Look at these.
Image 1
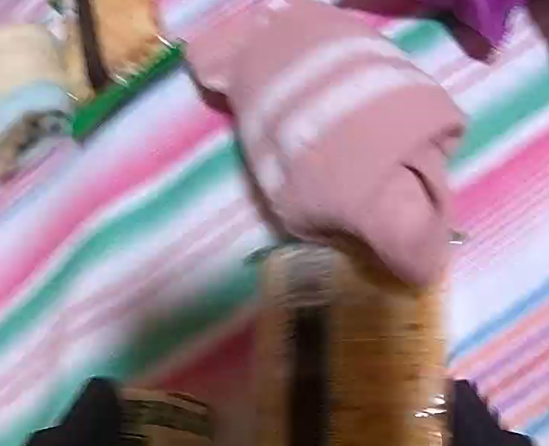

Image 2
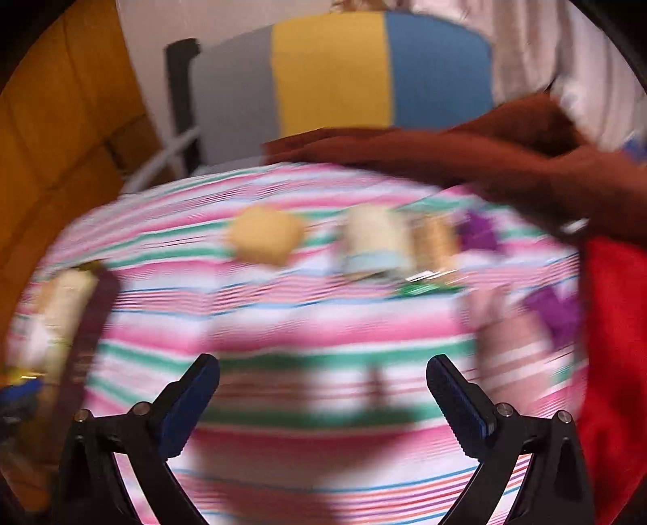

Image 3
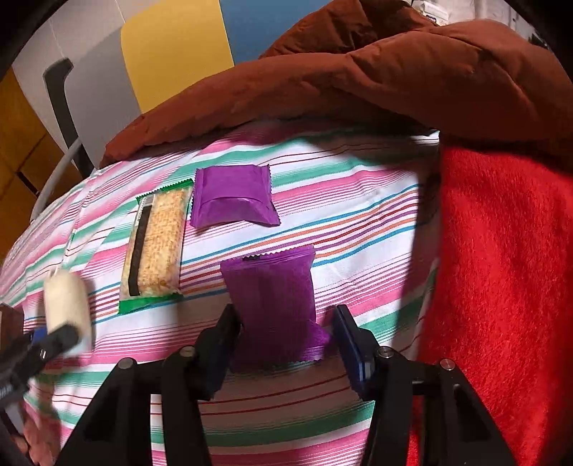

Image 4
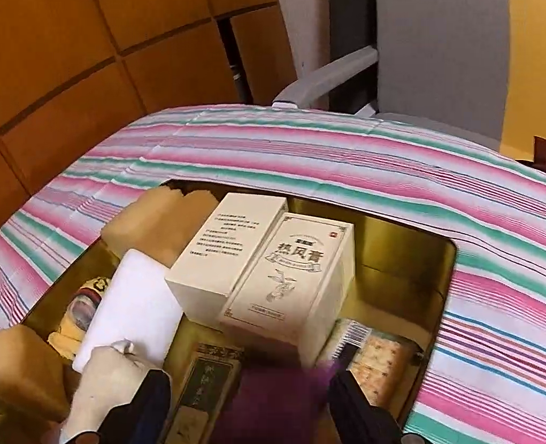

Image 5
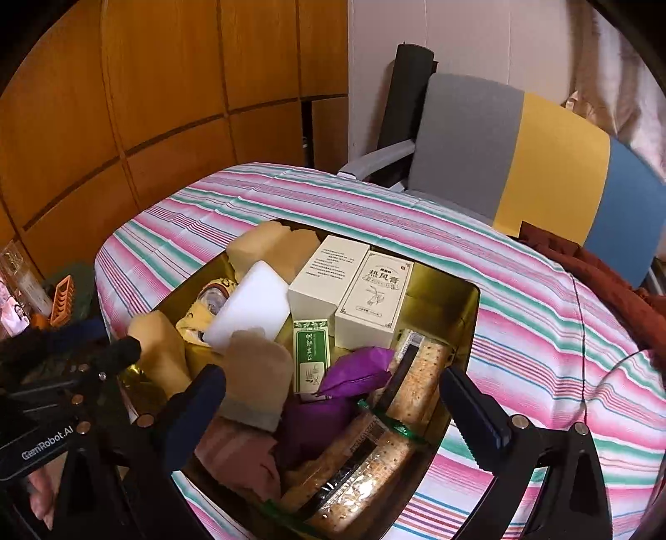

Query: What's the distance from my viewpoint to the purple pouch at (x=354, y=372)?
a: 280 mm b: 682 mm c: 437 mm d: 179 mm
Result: d
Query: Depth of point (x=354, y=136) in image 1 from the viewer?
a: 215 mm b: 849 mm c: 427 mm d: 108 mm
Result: d
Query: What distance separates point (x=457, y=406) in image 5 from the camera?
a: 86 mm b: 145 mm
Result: a
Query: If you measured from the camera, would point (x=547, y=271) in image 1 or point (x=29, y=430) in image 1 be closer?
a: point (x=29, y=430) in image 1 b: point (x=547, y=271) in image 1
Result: b
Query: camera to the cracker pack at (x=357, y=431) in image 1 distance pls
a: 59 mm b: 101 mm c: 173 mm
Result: b
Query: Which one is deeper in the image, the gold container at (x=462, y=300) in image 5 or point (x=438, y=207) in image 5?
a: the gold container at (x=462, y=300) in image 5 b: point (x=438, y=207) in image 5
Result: b
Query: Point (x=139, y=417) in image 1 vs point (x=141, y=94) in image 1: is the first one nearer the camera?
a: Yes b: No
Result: a
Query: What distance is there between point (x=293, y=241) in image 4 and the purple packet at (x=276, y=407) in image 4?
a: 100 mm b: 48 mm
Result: a
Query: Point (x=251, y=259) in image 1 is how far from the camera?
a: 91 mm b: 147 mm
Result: b
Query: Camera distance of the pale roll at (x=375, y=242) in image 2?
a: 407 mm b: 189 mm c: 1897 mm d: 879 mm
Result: b
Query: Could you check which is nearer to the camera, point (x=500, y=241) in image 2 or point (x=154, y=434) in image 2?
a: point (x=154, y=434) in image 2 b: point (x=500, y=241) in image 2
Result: a
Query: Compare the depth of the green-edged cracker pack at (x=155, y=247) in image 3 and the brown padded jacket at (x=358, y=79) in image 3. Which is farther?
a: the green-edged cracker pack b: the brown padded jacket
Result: a
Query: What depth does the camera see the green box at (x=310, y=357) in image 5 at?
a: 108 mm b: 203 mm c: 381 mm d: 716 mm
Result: b
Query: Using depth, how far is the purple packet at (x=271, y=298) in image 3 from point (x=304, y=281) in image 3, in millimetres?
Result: 17 mm
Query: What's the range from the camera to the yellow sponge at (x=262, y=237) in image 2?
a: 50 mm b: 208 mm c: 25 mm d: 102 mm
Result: b
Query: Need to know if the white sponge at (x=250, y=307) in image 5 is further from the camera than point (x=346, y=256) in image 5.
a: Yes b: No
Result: b
